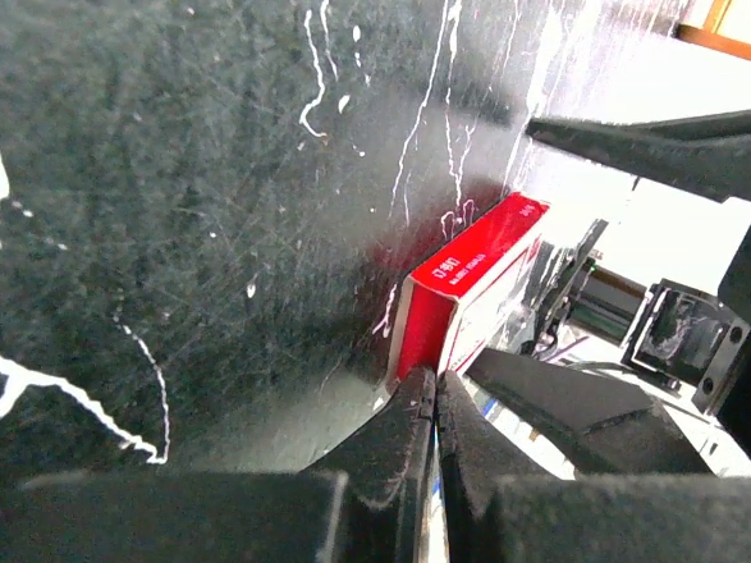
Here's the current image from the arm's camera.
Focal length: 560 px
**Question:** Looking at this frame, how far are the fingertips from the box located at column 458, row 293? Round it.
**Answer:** 0.03 m.

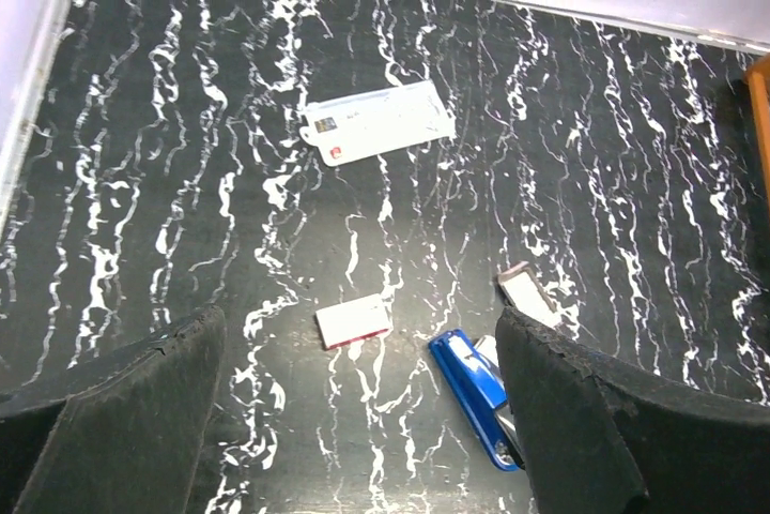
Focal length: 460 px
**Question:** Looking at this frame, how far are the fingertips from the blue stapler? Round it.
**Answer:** 0.33 m.

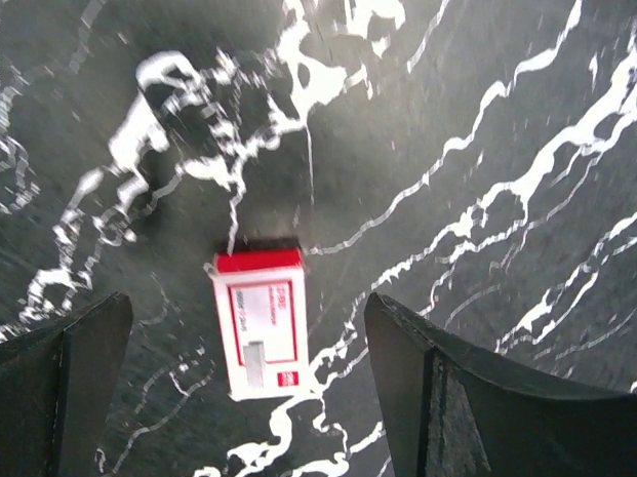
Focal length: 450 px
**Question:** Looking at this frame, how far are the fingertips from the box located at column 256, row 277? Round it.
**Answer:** 0.03 m.

